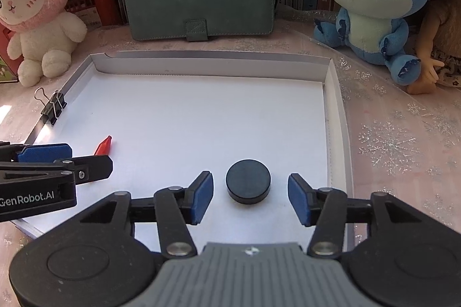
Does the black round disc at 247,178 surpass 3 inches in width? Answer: No.
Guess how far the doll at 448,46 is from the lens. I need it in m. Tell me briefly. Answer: The range from the camera to the doll at 448,46 is 0.247 metres.
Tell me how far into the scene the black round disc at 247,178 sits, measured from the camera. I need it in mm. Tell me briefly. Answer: Measured from the camera, the black round disc at 247,178 is 181 millimetres away.
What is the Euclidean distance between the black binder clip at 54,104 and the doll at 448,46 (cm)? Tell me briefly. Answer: Going straight from the black binder clip at 54,104 to the doll at 448,46 covers 49.0 centimetres.
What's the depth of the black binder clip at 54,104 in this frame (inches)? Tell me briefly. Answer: From the viewpoint of this photo, the black binder clip at 54,104 is 8.4 inches away.
